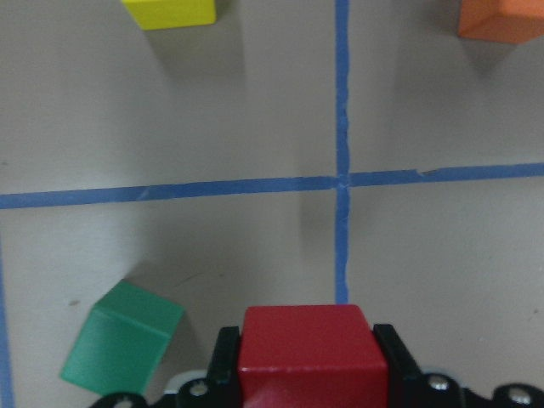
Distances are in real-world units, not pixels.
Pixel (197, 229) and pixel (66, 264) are 9.2 centimetres apart.
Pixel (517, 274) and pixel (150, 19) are 31.6 centimetres apart.
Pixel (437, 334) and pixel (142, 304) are 21.6 centimetres apart.
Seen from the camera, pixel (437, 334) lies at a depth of 30.0 centimetres.
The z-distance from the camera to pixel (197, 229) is 27.6 centimetres.
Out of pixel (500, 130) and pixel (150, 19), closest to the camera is pixel (150, 19).
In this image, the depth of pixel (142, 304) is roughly 25.2 centimetres.
